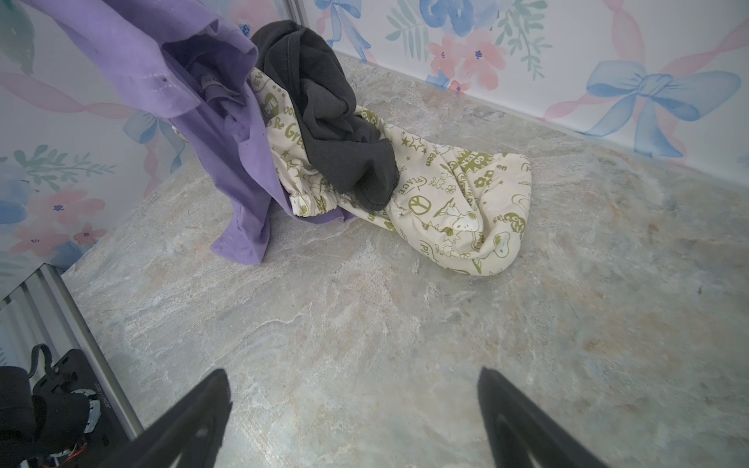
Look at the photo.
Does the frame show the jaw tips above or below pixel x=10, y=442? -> above
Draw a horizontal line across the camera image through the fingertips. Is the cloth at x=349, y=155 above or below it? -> above
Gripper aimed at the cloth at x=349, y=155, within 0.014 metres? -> no
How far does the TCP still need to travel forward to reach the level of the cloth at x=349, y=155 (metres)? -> 0.262 metres
